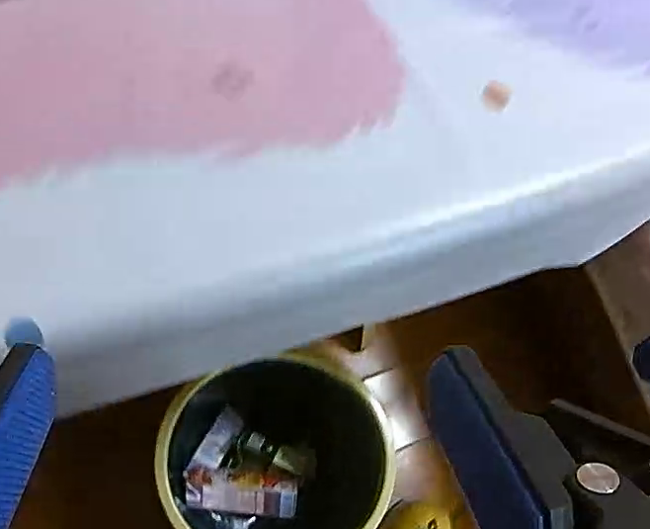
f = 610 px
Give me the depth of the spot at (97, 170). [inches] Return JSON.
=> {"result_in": 8}
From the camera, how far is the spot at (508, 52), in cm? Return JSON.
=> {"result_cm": 27}
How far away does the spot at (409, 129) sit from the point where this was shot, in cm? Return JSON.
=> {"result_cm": 24}
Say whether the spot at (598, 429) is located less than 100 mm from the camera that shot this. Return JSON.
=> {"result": false}
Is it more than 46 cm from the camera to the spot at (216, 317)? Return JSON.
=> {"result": false}
